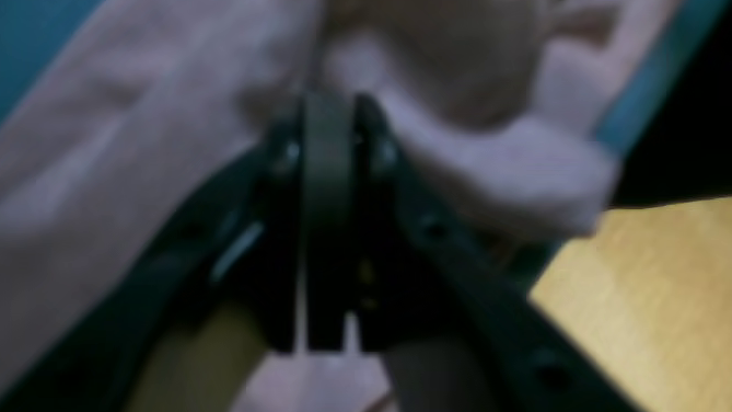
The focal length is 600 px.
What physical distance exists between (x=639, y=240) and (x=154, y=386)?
125.2cm

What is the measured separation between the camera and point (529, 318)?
0.236 ft

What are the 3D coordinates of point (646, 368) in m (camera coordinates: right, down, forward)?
(0.532, 0.309, 1.176)

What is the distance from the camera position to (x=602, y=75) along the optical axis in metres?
0.22

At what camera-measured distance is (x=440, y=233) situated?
86mm

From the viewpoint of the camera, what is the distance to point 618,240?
3.839 feet

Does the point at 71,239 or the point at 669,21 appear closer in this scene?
the point at 71,239

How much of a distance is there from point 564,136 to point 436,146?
4.8 cm

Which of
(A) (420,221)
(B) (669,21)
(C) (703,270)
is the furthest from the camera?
(C) (703,270)

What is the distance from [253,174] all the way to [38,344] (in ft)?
0.35

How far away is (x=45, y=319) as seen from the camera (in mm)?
161

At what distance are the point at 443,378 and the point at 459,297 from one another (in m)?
0.01

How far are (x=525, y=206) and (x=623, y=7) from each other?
95 mm

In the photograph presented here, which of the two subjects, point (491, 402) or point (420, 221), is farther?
point (420, 221)

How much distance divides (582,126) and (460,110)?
0.197ft

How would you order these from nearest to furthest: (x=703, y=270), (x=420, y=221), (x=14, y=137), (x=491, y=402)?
(x=491, y=402)
(x=420, y=221)
(x=14, y=137)
(x=703, y=270)

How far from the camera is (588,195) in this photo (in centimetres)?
19.3

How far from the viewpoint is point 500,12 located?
173 mm

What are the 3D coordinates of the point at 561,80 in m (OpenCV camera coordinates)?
(0.070, -0.045, 0.217)

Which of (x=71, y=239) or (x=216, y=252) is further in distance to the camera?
(x=71, y=239)

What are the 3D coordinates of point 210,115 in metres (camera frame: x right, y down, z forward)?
(-0.044, -0.026, 0.165)

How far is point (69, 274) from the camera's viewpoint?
6.40 inches

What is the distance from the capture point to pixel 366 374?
7.63 inches
